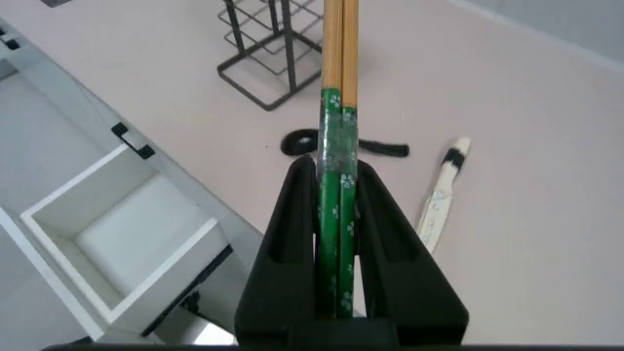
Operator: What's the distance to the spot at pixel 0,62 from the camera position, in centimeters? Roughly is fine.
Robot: 142 cm, roughly.
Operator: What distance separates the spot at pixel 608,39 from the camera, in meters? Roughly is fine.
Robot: It's about 0.52 m away.
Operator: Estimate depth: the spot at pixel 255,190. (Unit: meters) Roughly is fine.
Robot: About 0.38 m.
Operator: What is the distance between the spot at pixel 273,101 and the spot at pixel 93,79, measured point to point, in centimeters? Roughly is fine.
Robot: ~28 cm
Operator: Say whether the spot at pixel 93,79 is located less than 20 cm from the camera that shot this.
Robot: Nope
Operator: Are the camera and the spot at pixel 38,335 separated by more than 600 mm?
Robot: Yep
